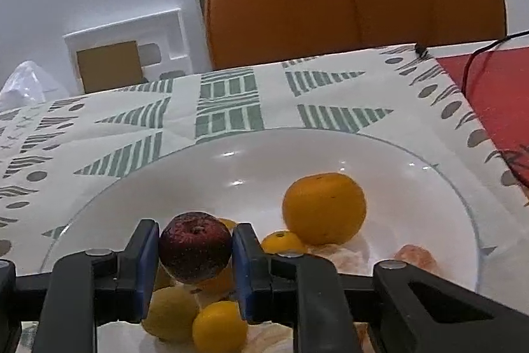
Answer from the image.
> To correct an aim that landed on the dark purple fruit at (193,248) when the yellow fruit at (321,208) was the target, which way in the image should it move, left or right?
right
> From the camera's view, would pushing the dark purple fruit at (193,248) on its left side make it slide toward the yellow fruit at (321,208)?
yes
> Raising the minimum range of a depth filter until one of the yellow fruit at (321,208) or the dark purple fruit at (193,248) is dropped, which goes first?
the dark purple fruit
